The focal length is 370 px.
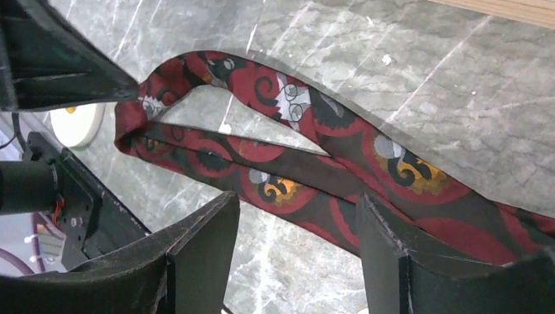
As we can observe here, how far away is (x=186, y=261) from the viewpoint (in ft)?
0.300

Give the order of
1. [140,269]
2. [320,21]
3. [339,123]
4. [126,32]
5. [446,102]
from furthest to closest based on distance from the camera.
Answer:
[126,32] → [320,21] → [339,123] → [446,102] → [140,269]

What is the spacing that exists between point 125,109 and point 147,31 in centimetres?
8.4

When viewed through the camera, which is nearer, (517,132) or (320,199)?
(517,132)

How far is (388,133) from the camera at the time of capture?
218 mm

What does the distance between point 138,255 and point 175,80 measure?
0.836ft

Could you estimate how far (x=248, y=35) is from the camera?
11.50 inches

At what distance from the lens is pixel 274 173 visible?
26.9 cm

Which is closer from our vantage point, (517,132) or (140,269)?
(140,269)

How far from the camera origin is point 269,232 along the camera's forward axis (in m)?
0.275

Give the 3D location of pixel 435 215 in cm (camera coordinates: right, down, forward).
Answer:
(8.7, 3.2, 19.4)

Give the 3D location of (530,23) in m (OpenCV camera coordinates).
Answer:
(0.128, -0.067, 0.171)

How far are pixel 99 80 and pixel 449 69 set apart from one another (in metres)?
0.241

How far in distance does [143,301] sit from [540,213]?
0.183 metres

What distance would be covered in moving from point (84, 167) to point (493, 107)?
1.436ft

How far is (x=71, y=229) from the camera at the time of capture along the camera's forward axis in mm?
451

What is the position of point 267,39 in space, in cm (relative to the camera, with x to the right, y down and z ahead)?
(-0.7, -9.0, 27.9)

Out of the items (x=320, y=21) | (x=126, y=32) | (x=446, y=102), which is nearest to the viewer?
(x=446, y=102)

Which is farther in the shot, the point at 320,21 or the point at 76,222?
the point at 76,222

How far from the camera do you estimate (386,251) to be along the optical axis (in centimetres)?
8.8

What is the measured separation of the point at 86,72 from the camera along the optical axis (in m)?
0.271

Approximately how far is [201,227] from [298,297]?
176 mm

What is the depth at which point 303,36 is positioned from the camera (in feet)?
0.849
